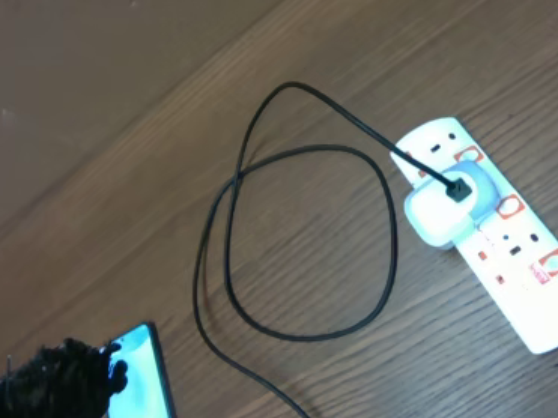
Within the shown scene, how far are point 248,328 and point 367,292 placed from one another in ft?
0.41

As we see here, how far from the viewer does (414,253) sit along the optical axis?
16.44 inches

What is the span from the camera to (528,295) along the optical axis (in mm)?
340

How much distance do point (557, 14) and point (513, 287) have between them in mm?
253

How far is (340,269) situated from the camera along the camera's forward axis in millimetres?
449

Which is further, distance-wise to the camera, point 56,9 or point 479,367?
point 56,9

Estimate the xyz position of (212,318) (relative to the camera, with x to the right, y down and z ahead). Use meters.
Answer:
(-0.064, 0.109, 0.508)

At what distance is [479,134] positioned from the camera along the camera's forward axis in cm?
41.3

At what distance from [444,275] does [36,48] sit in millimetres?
458

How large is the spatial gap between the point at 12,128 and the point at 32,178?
89 millimetres

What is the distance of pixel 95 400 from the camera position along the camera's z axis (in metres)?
0.10

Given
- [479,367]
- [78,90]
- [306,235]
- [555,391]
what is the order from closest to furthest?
[555,391] < [479,367] < [306,235] < [78,90]

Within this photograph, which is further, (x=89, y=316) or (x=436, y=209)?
(x=89, y=316)

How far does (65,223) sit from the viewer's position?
2.156 feet

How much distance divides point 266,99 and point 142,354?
0.976 feet

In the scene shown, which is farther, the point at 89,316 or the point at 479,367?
the point at 89,316

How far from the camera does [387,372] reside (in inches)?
15.95

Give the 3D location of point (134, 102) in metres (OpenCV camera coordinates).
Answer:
(-0.174, -0.131, 0.623)

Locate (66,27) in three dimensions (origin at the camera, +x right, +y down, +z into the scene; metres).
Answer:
(-0.211, -0.183, 0.516)

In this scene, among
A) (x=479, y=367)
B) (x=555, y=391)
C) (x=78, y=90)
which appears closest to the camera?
(x=555, y=391)

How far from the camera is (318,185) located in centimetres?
48.4

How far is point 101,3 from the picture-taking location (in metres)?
0.51

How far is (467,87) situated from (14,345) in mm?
601
